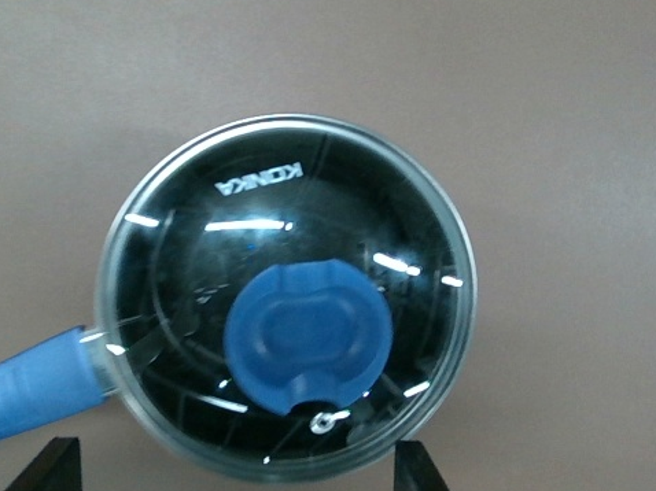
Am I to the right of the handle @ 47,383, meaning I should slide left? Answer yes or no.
yes

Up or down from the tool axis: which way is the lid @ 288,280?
up

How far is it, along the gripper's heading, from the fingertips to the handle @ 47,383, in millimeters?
74 mm

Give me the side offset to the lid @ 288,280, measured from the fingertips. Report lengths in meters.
right 0.016 m

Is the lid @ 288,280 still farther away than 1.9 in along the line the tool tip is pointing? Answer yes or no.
no

